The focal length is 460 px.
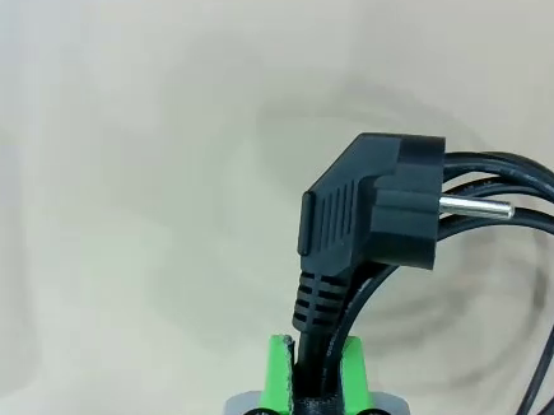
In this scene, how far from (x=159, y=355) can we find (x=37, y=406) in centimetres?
12.0

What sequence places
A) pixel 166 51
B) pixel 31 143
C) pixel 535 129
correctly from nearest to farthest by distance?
1. pixel 535 129
2. pixel 166 51
3. pixel 31 143

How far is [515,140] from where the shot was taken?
0.665 ft

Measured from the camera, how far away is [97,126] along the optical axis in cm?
23.5

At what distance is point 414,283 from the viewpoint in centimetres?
22.1

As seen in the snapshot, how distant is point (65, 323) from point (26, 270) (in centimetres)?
4.2

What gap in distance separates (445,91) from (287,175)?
0.09 meters

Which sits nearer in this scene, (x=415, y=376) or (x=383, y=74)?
(x=383, y=74)

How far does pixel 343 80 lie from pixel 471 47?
0.215 ft

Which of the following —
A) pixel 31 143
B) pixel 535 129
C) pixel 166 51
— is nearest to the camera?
pixel 535 129

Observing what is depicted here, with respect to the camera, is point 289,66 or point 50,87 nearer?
point 289,66

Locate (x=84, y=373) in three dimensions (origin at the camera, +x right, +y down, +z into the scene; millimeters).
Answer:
(-124, 103, 262)

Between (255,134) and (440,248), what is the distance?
107mm

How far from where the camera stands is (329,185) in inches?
4.70

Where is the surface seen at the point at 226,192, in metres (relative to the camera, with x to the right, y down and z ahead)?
(-0.026, -0.007, 0.229)

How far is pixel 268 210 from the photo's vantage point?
0.23 metres

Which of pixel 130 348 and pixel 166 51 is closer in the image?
pixel 166 51

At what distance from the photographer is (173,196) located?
0.23 metres

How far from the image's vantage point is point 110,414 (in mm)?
264

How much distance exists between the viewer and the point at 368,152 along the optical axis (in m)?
0.12

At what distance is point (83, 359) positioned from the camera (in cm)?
26.0

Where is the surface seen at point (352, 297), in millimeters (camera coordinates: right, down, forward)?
(21, 25, 125)

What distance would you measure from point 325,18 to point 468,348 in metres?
0.18
